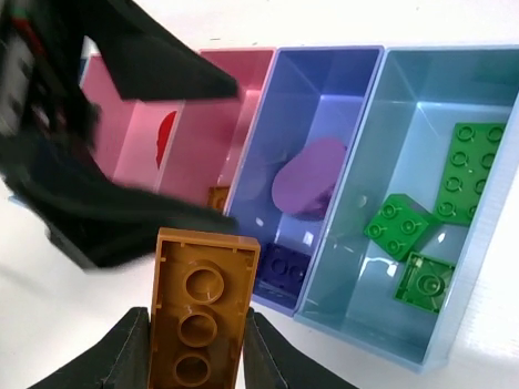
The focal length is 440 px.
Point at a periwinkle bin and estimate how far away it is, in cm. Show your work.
Position in the image: (319, 86)
Edge pixels: (259, 265), (331, 47)
Span in pixels = √((331 - 259)² + (265 - 47)²) = 230 px
Real span ≈ 16.1 cm
Distance from the camera = focal length · real span / span in pixels = 440 · 16.1 / 230 = 30.8 cm
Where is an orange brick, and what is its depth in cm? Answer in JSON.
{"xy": [203, 280], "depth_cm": 14.0}
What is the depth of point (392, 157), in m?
0.29
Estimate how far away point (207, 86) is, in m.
0.26
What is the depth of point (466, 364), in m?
0.26
